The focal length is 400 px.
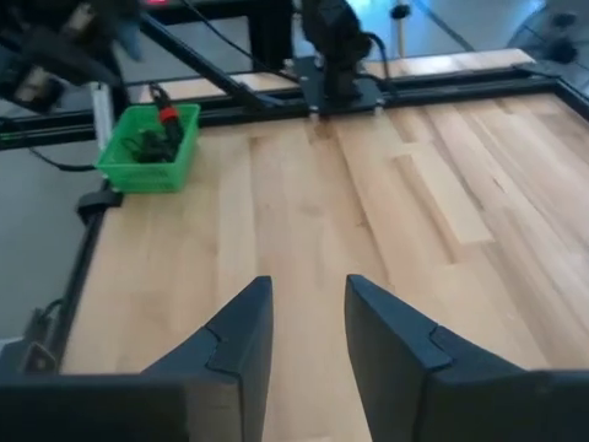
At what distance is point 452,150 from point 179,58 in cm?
42.2

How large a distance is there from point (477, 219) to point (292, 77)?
1.425 ft

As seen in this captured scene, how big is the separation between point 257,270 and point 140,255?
0.471 ft

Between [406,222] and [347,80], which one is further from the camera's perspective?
[347,80]

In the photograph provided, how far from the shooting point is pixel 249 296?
0.087 m

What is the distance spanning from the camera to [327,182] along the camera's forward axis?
550 mm

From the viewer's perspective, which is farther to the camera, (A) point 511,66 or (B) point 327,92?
(A) point 511,66

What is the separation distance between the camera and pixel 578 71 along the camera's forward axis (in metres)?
2.133

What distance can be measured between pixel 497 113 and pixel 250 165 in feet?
1.351

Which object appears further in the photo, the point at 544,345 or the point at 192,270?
the point at 192,270

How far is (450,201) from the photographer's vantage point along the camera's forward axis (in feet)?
1.688

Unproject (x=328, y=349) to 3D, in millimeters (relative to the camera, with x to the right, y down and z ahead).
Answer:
(31, 120, 375)

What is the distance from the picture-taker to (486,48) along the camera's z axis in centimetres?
295.6

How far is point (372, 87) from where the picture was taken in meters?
0.687

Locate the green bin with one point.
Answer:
(150, 146)

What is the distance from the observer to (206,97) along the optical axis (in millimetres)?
699

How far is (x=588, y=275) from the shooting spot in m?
0.428

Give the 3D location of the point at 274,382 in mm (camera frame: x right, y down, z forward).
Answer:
(-19, 144, 352)
